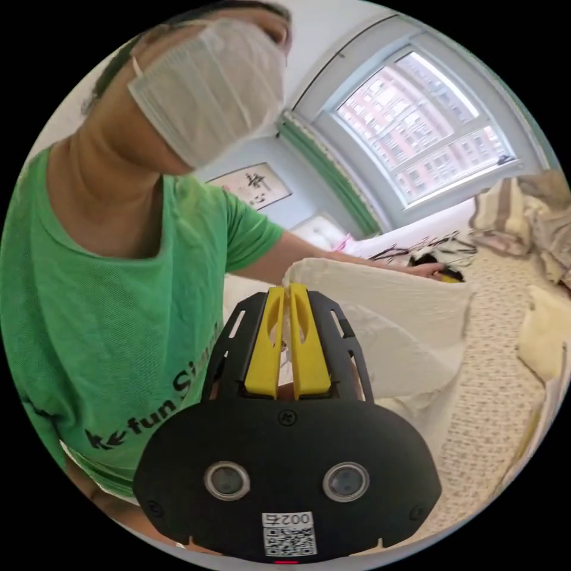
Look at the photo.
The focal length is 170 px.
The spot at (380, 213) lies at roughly 208 cm from the camera.
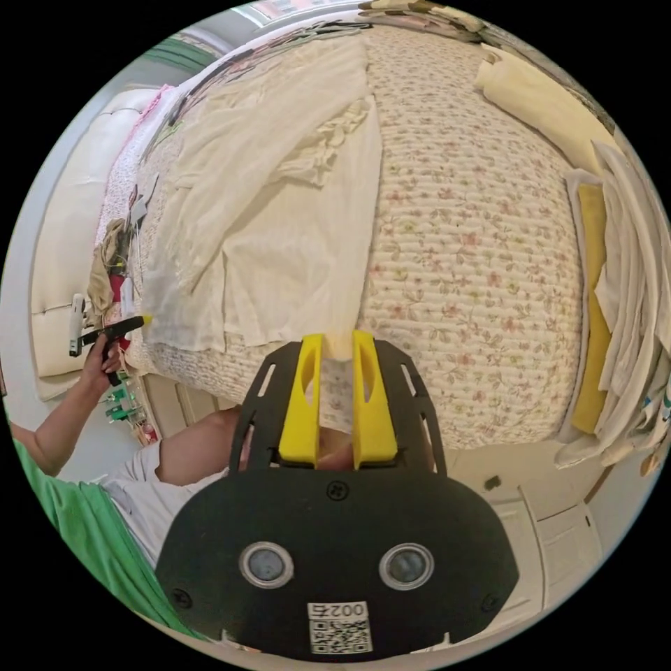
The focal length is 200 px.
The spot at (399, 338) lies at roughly 21 cm from the camera.
